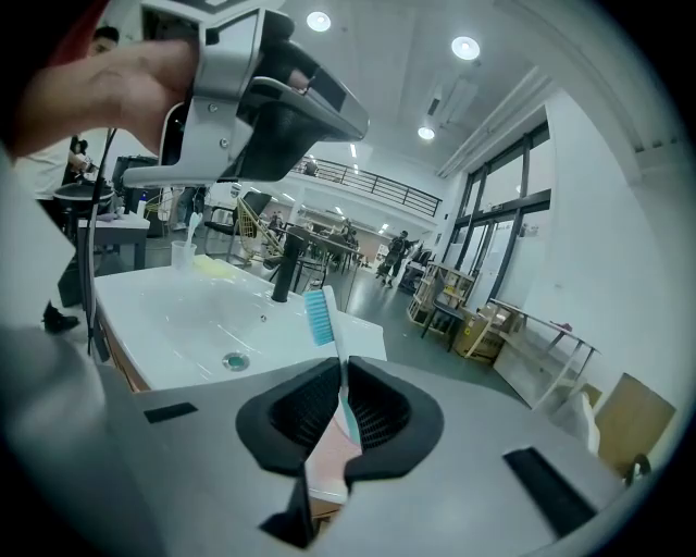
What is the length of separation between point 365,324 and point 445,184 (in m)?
6.327

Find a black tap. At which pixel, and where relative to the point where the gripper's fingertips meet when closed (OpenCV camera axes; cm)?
[286,268], offset (-13.4, -7.2, 26.2)

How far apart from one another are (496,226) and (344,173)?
4807 millimetres

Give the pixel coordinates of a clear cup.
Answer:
[182,256]

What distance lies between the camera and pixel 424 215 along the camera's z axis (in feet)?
16.113

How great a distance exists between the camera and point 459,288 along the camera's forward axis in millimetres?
1930

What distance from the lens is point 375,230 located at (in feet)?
18.421

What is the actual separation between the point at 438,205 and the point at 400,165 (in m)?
1.868

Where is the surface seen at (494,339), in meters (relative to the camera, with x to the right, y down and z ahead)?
(1.694, 0.734, 1.456)

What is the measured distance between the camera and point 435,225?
482.9cm

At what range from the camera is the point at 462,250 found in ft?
11.332

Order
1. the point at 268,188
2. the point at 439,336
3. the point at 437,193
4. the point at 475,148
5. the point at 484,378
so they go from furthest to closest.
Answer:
the point at 268,188, the point at 437,193, the point at 475,148, the point at 439,336, the point at 484,378

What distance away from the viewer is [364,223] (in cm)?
567.7

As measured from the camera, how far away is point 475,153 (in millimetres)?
2994

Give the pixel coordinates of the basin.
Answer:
(184, 317)

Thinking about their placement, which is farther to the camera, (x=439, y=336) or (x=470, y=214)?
(x=470, y=214)

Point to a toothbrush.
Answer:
(323, 317)

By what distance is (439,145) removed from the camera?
3.793 meters

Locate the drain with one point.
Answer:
(235,360)

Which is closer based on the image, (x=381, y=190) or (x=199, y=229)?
(x=199, y=229)

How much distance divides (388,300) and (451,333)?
1.215 metres

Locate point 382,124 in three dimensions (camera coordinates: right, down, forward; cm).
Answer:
(107.4, -469.4, 395.5)
